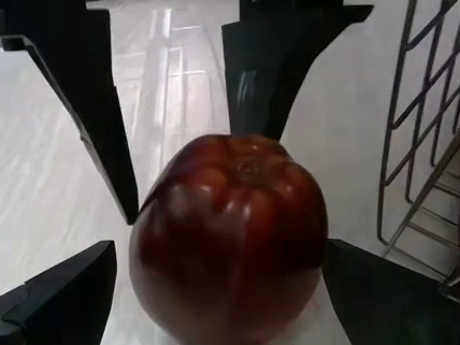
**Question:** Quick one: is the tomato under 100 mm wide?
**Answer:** yes

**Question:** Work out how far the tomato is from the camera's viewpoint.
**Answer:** Roughly 95 mm.

